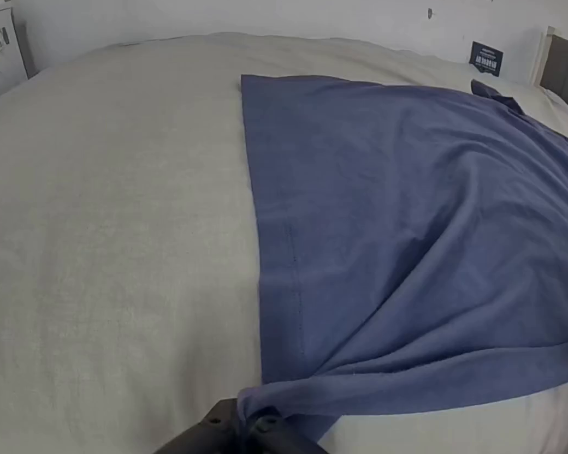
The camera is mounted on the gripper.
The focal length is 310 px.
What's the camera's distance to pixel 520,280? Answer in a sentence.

Relative to the camera, pixel 520,280 sits at a depth of 18.3 centimeters.

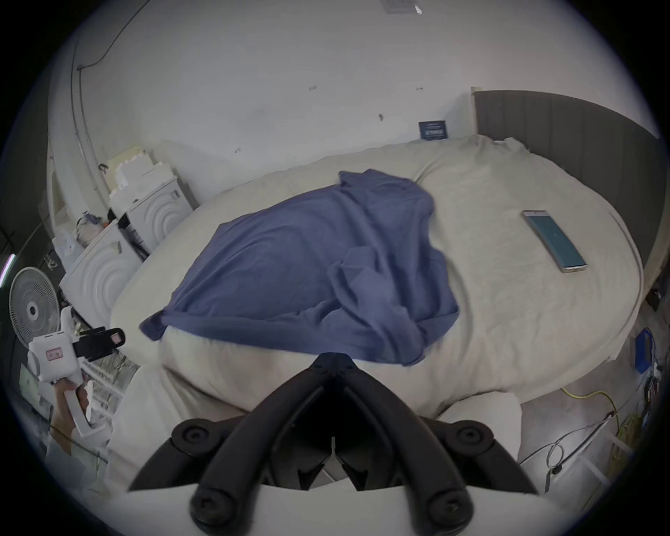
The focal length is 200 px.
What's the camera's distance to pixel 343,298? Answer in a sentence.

Relative to the camera, pixel 343,298 sits at a depth of 25.5 centimeters.

